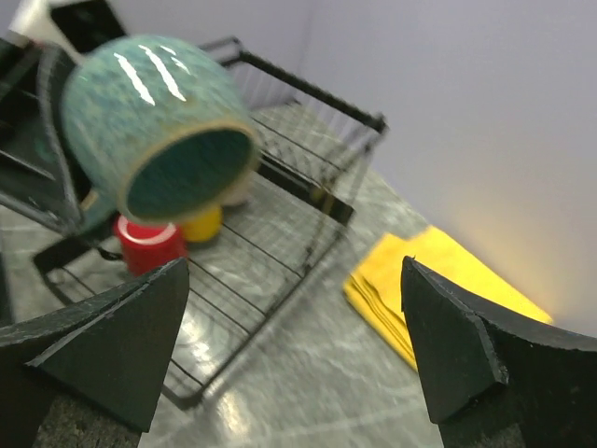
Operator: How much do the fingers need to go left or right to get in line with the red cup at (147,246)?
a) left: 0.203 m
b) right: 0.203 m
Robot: a
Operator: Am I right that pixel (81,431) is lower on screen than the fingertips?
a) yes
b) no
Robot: a
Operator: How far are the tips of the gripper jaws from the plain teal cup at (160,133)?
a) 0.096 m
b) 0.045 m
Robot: a
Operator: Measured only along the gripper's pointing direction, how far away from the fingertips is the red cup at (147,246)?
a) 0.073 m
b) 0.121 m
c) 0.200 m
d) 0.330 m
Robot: c
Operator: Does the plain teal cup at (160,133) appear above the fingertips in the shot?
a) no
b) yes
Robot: b
